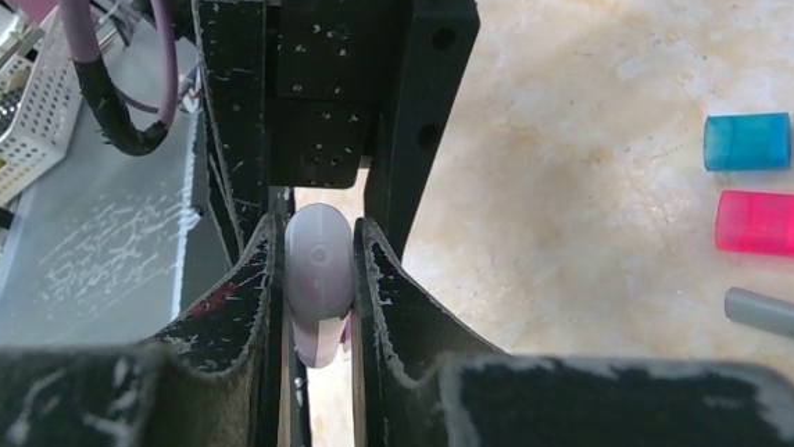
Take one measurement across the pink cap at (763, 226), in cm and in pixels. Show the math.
Actual size ≈ 2.4 cm
Opposite edges: (761, 253), (766, 194)
Size in pixels = √((766 - 761)² + (253 - 194)²) = 59 px
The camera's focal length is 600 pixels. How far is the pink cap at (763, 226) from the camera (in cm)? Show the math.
Distance = focal length · actual size / size in pixels = 600 · 2.4 / 59 = 24.4 cm
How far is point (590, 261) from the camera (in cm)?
28.9
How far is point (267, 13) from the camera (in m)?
0.179
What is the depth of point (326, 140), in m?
0.223
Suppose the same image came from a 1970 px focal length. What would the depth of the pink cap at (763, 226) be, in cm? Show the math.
Distance = focal length · actual size / size in pixels = 1970 · 2.4 / 59 = 80.1 cm
